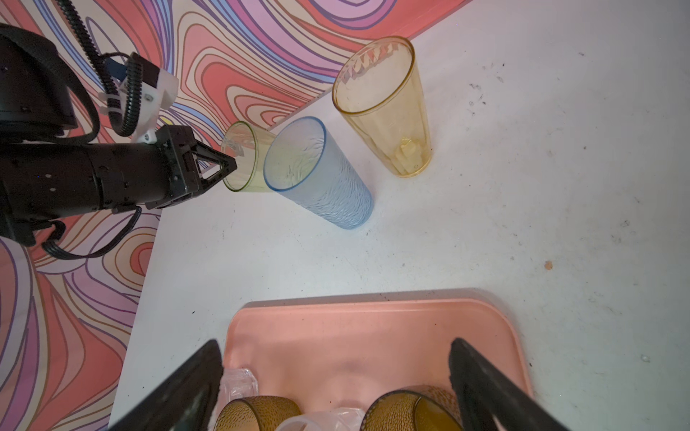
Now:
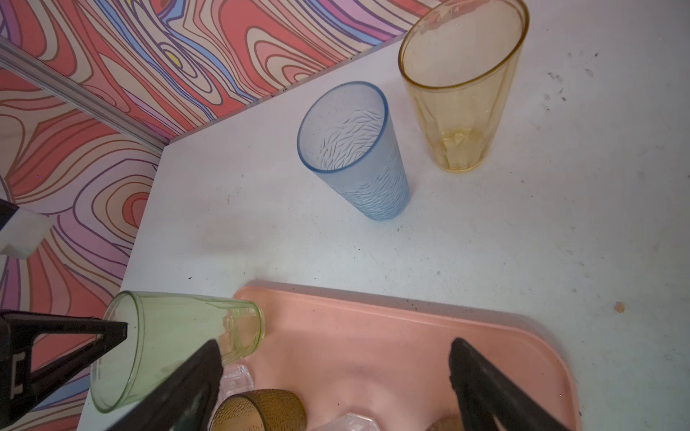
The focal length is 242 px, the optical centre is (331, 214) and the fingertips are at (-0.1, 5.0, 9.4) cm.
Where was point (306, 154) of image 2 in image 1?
[272, 180]
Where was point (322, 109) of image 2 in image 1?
[281, 143]
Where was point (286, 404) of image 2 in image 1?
[281, 406]
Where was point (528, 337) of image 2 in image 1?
[479, 305]
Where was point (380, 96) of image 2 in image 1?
[320, 124]
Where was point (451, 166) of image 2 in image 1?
[401, 172]
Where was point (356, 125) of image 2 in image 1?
[315, 151]
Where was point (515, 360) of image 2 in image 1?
[472, 328]
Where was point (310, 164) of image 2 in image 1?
[274, 187]
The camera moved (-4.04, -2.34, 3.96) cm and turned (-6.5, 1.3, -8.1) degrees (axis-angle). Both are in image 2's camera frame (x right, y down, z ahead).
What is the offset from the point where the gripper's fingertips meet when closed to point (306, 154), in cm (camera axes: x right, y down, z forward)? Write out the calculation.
In image 1: (272, 180)
Lens distortion: small
Without the rotation = (272, 180) rotated by (6.5, -1.3, 8.1) degrees = (272, 143)
Shift in x = 272 - 306 = -34 px
Pixels from centre = 272 - 331 = -59 px
Depth = (focal length * move right - pixels from centre * move ahead) / shift = (242 * (-4.04) - (-59) * 3.96) / (-34) = (-977.68 - (-233.64)) / (-34) = -744.04 / (-34) = 21.9 cm
Right of the camera: about -2.2 cm
Down from the camera: about -5.1 cm
From the fingertips = (right, down, depth) - fingertips = (-2.2, -5.1, 21.9) - (-0.1, 5.0, 9.4) = (-2.1, -10.1, 12.5) cm
Between the fingers? no
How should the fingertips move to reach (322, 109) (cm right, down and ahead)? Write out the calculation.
In image 1: (281, 143)
Lens distortion: small
Without the rotation = (281, 143) rotated by (6.5, -1.3, 8.1) degrees = (286, 105)
Shift in x = 286 - 322 = -36 px
Pixels from centre = 286 - 331 = -45 px
Depth = (focal length * move right - pixels from centre * move ahead) / shift = (242 * (-4.04) - (-45) * 3.96) / (-36) = (-977.68 - (-178.2)) / (-36) = -799.48 / (-36) = 22.2 cm
Right of the camera: about -0.8 cm
Down from the camera: about -9.0 cm
From the fingertips = (right, down, depth) - fingertips = (-0.8, -9.0, 22.2) - (-0.1, 5.0, 9.4) = (-0.7, -14.0, 12.8) cm
Between the fingers? no
